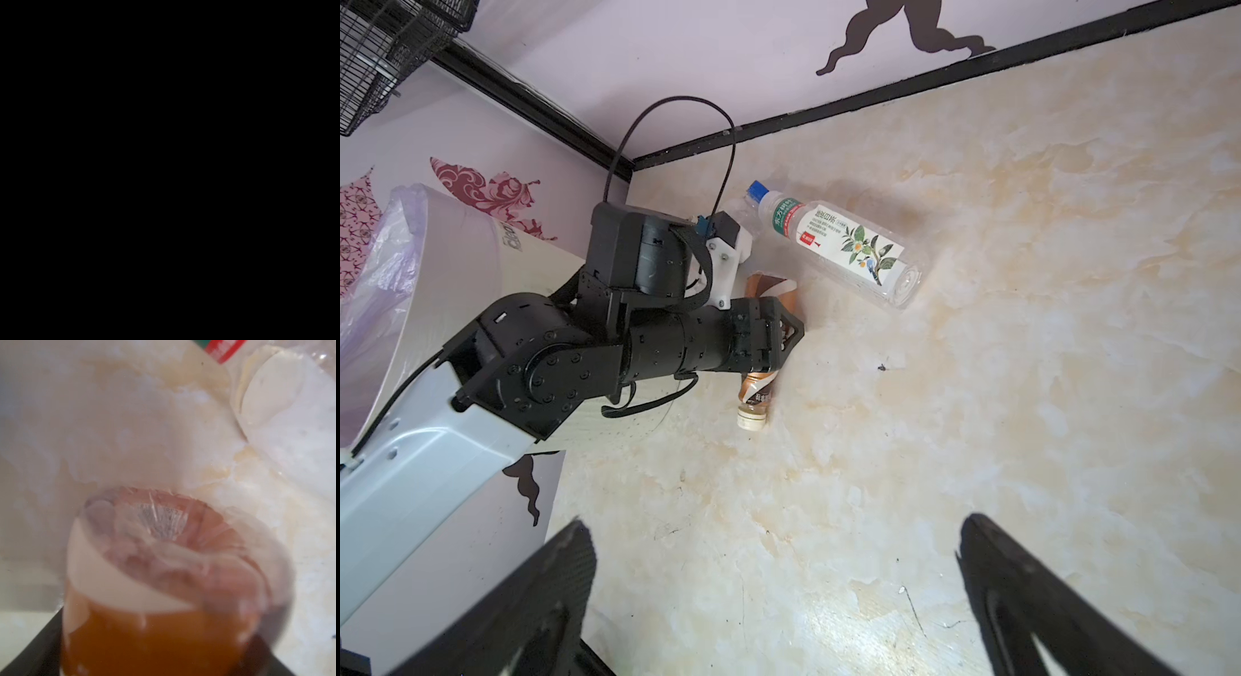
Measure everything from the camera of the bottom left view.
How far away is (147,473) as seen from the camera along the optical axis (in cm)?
8.8

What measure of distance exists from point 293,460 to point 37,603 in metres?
0.144

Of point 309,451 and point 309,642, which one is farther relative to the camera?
point 309,642

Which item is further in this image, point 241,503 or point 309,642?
point 309,642

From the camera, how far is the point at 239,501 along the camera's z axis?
0.102 meters

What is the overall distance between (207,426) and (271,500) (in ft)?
0.162

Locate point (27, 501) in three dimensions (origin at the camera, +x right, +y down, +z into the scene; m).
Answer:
(-0.063, -0.003, 0.079)

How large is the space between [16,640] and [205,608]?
0.096 m

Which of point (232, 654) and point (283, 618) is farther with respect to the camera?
point (283, 618)

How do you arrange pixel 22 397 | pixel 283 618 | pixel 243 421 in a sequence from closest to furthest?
pixel 22 397
pixel 243 421
pixel 283 618

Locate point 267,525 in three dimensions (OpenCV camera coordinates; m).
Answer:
(0.051, 0.008, 0.108)

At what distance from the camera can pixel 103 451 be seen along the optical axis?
0.267 feet

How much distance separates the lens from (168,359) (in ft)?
0.261

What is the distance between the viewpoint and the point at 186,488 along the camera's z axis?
9.4 cm

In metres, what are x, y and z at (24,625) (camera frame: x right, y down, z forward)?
(-0.073, 0.056, 0.091)

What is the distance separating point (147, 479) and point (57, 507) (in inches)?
1.70

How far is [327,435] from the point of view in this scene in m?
0.104

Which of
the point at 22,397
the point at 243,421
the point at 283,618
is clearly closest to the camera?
the point at 22,397

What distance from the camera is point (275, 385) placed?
0.092 m

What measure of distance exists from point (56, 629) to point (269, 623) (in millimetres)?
115

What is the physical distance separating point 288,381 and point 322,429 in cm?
2.9

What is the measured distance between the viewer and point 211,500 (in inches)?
3.87

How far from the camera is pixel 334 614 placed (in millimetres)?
133
